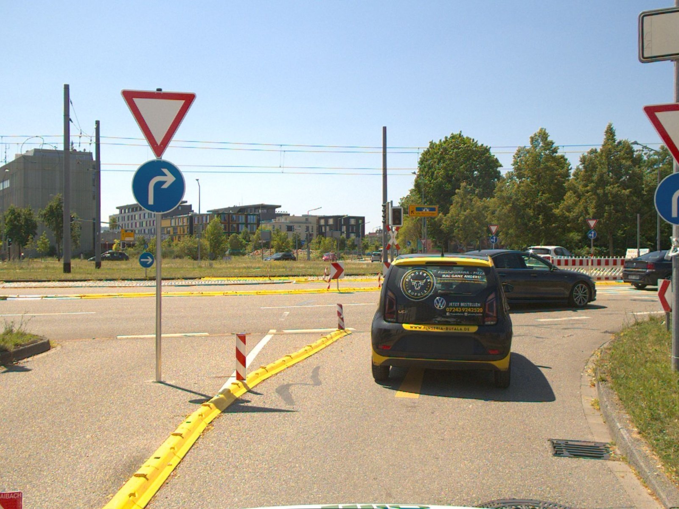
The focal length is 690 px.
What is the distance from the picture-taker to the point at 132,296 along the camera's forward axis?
19911mm

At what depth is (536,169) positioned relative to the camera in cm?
6882

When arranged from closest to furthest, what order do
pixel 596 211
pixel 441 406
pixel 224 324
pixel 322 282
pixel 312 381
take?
pixel 441 406 → pixel 312 381 → pixel 224 324 → pixel 322 282 → pixel 596 211

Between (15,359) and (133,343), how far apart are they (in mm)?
2142

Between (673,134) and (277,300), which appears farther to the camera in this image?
(277,300)

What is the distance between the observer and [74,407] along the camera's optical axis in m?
6.69

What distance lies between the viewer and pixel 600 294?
74.0ft

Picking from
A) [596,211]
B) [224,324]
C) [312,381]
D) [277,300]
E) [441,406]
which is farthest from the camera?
[596,211]

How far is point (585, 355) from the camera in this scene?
9.10 meters

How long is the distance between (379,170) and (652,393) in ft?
106

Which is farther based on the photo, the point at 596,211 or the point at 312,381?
the point at 596,211

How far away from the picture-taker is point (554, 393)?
7630mm

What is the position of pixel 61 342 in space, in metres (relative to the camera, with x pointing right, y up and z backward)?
(-4.43, -1.33, -10.90)

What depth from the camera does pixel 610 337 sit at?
10.7 m

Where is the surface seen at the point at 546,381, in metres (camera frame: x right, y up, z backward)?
(2.51, -1.47, -8.32)

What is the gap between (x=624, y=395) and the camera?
655cm

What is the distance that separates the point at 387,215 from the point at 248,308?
19.4m

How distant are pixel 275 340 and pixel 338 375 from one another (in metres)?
3.28

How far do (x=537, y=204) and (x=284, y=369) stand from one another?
61243 millimetres

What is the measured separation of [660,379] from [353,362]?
151 inches

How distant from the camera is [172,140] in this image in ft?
26.6

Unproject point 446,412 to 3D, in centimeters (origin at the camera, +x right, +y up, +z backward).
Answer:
(107, -149, -683)
